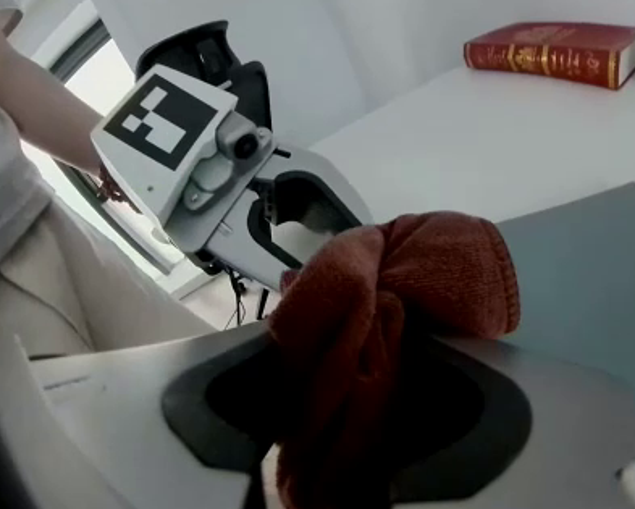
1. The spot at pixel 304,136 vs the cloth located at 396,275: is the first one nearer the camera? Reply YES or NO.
NO
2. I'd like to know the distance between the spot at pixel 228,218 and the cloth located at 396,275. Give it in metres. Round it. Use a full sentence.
The Euclidean distance from the spot at pixel 228,218 to the cloth located at 396,275 measures 0.12 metres.
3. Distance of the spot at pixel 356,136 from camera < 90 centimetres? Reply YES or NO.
YES
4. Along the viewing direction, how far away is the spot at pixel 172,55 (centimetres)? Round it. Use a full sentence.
Seen from the camera, the spot at pixel 172,55 lies at a depth of 43 centimetres.
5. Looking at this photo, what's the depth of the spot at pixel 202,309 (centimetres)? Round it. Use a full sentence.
The spot at pixel 202,309 lies at roughly 177 centimetres from the camera.
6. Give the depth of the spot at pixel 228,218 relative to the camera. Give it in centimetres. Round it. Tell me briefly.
The spot at pixel 228,218 sits 16 centimetres from the camera.
